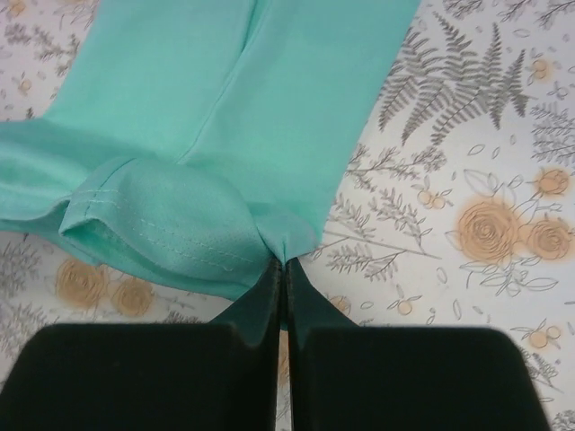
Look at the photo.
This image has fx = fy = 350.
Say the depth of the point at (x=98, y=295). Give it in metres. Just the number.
0.253

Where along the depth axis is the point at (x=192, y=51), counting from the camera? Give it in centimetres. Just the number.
25.4

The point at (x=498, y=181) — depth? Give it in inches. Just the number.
9.5

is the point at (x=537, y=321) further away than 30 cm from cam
No.

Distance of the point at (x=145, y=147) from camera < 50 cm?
Yes.

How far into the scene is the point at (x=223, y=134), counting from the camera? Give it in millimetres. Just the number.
242

